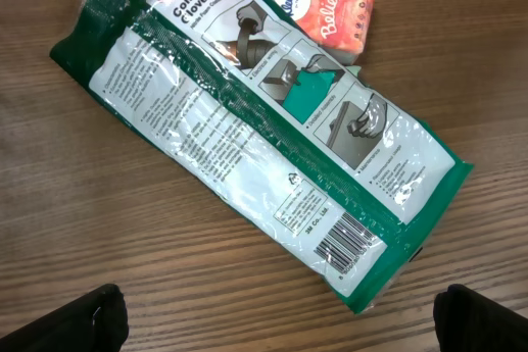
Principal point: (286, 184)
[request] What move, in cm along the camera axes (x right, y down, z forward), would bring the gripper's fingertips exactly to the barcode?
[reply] 4.4, 0.6, 13.6
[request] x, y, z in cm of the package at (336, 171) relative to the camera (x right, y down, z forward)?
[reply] 3.4, -0.9, 22.5
